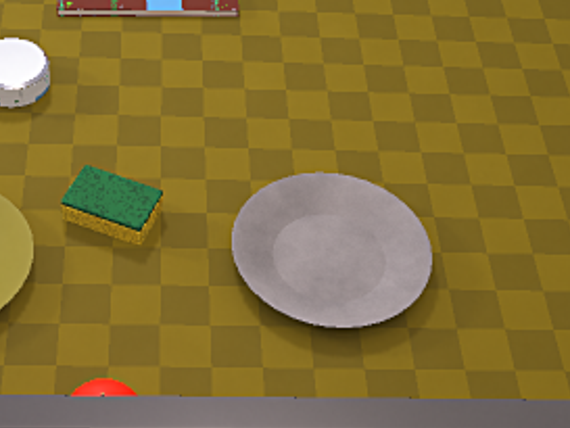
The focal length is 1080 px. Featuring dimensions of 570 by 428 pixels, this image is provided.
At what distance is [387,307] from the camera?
104.9 centimetres

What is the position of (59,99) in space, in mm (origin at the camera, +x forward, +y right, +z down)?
(1218, -256, -130)

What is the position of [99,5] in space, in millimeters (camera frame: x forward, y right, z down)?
(1320, -227, -254)

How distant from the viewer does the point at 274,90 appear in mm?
1265

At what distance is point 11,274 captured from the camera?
3.377 feet

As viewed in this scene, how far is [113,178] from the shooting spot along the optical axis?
1.107 metres

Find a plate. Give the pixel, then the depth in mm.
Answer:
(330, 249), 1108 mm

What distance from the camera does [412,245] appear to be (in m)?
1.108

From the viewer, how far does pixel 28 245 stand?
3.447 ft

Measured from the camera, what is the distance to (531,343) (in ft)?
3.481

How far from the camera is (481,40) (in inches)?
53.72
